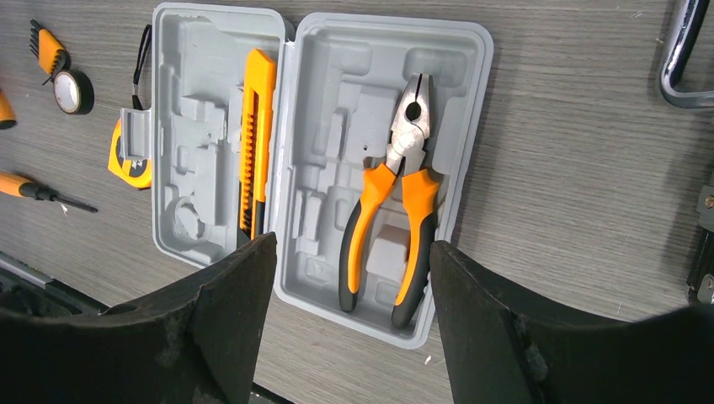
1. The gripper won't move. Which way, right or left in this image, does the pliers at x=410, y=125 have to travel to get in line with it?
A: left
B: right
A
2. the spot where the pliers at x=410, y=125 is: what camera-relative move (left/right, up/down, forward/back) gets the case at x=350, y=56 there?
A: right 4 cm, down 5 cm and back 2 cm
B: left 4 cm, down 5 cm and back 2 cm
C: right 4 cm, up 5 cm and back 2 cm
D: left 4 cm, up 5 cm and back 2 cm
A
